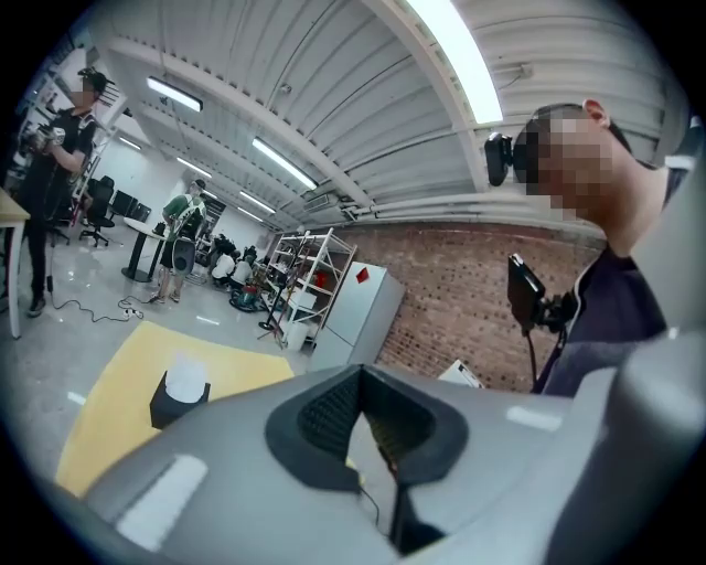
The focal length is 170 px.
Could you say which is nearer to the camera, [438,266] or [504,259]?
[504,259]

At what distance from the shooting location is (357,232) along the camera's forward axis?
10.559 ft

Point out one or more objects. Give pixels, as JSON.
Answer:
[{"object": "box", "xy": [174, 403]}]

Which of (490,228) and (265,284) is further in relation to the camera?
(265,284)

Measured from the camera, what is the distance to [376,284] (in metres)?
1.635

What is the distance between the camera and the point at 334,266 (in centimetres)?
328.6

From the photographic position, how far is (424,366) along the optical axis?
1.583 meters

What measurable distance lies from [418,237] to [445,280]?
2.517ft

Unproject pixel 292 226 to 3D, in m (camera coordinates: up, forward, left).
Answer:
(1.824, 5.110, 2.092)

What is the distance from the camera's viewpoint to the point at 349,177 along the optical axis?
98.41 inches

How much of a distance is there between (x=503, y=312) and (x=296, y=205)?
4958mm

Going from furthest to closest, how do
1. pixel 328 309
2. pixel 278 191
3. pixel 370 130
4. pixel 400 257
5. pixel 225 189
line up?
pixel 225 189 > pixel 278 191 > pixel 328 309 > pixel 400 257 > pixel 370 130

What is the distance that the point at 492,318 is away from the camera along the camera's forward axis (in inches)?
51.48

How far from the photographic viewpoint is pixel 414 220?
233.3 cm

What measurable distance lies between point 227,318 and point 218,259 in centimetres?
181.9

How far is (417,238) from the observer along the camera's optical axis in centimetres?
221.9

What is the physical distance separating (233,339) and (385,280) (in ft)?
6.540

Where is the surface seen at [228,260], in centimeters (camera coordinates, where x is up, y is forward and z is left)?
(48.5, 322.0, 289.3)
